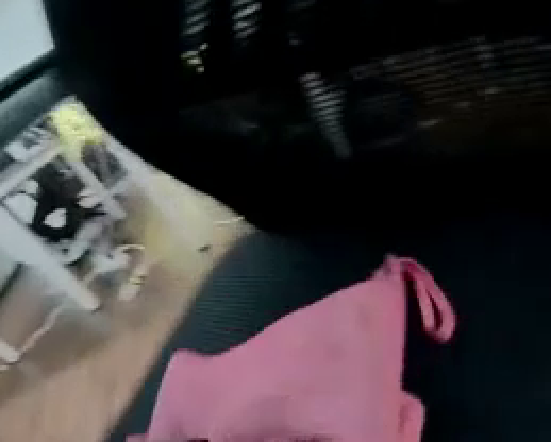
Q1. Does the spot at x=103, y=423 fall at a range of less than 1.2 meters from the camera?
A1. Yes

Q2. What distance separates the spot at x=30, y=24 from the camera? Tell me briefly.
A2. Close to 2.28 meters.

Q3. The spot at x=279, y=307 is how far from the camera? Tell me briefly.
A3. Maybe 0.20 meters.

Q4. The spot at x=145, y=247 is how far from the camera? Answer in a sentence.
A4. The spot at x=145, y=247 sits about 1.61 meters away.

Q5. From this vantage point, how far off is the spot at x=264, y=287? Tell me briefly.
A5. Around 0.22 meters.

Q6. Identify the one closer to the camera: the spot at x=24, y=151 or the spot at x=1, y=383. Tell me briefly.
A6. the spot at x=1, y=383

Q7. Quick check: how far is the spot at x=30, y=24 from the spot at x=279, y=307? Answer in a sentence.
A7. It comes to 3.55 meters.

